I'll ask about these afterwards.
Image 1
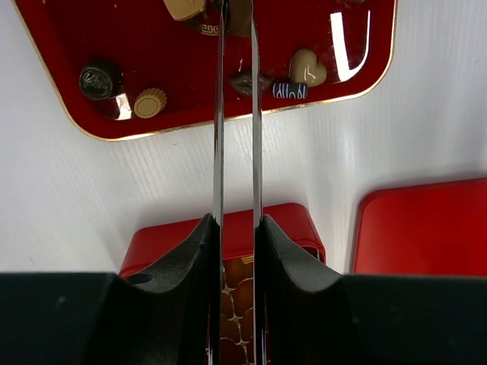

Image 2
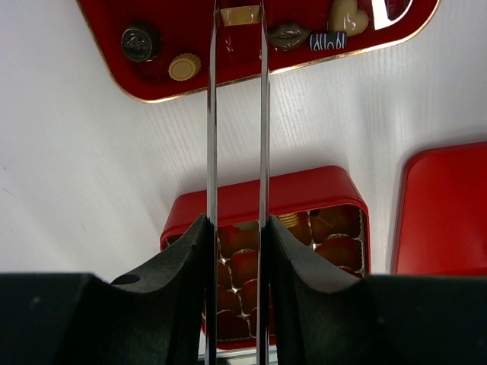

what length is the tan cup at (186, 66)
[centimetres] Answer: 2.6
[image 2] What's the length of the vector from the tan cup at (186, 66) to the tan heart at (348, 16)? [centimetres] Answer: 12.1
